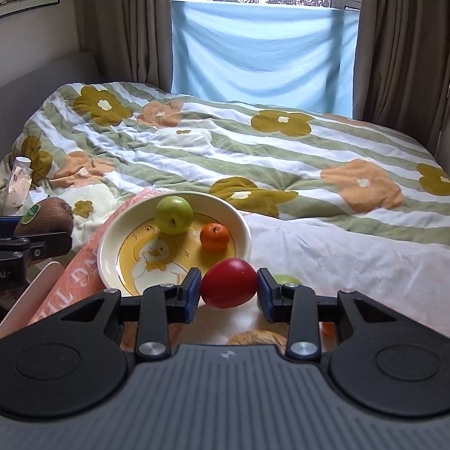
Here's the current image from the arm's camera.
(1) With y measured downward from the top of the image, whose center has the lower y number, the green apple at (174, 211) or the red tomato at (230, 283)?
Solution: the green apple
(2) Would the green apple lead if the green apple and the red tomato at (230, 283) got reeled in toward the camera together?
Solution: no
